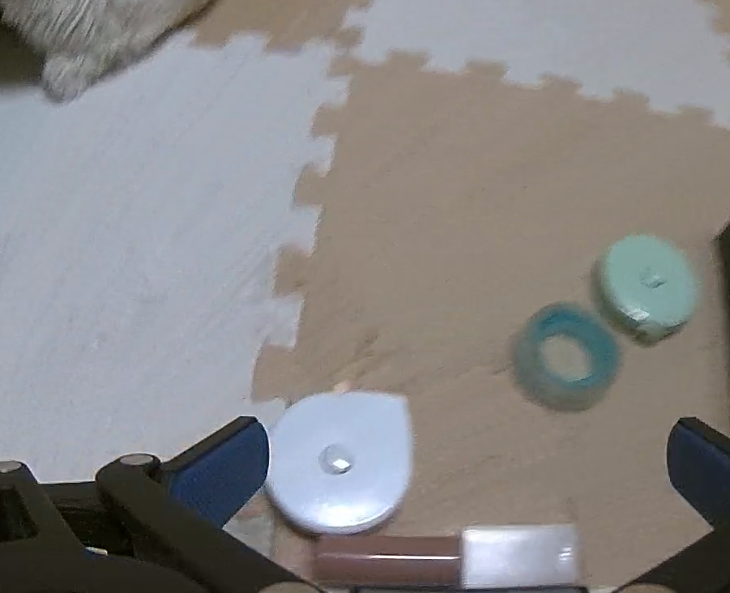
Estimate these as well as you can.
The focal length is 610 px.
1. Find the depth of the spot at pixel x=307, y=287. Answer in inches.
About 10.1 inches
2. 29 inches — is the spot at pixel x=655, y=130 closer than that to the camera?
Yes
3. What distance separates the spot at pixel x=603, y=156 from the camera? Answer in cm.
About 30.7 centimeters
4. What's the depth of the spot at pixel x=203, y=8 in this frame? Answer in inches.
About 14.0 inches
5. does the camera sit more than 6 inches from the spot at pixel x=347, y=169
Yes
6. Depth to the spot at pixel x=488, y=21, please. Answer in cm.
About 36.5 centimeters
